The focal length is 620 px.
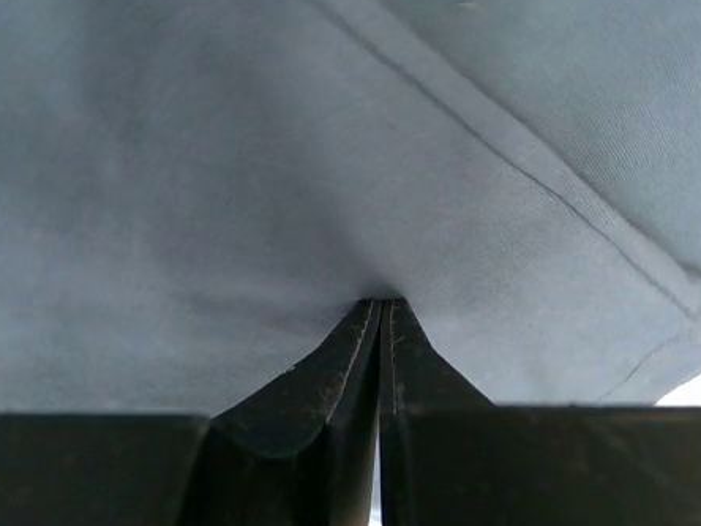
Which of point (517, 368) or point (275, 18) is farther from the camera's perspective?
point (517, 368)

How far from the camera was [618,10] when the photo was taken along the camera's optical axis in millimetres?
132

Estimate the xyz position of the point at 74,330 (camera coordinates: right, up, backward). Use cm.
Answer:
(-6.8, -1.7, -16.0)

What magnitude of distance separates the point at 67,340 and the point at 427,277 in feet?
0.299

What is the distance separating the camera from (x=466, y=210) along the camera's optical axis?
0.492 feet

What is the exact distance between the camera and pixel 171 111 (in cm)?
13.9

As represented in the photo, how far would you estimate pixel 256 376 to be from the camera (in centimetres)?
16.3

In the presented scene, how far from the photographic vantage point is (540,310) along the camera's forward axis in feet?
0.521

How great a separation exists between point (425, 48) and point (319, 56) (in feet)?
0.077

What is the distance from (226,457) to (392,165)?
116mm

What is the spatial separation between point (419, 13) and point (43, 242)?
0.102m

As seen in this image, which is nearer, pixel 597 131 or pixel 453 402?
pixel 453 402

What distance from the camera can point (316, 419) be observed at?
78 millimetres

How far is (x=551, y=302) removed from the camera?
15.8 centimetres

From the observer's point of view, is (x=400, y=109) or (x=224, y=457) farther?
(x=400, y=109)

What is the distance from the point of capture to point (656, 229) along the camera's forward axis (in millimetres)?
158

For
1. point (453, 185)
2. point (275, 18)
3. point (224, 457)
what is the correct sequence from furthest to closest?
point (453, 185), point (275, 18), point (224, 457)

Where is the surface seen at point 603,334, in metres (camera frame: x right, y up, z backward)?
(0.070, -0.020, -0.166)

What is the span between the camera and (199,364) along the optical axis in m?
0.164

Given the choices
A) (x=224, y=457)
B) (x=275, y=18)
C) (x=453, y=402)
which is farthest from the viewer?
(x=275, y=18)

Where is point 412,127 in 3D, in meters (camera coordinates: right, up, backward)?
(0.015, 0.032, -0.144)

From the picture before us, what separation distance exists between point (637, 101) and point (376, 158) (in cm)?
6.6

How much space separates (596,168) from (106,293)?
12.6 centimetres
